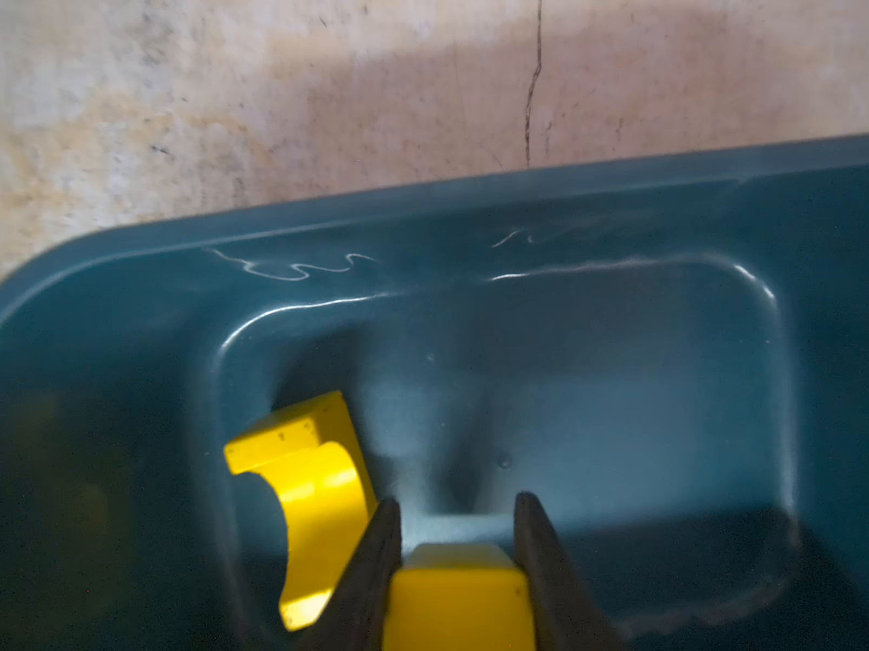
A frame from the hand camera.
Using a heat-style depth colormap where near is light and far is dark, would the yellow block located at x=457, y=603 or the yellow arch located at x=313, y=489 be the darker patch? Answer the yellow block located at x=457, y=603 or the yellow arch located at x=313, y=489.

the yellow arch

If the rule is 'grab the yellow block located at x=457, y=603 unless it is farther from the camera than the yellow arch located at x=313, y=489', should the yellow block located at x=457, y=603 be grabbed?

yes

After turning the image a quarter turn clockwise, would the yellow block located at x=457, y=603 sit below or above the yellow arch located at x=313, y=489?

below

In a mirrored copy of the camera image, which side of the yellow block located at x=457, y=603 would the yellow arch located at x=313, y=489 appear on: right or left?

right

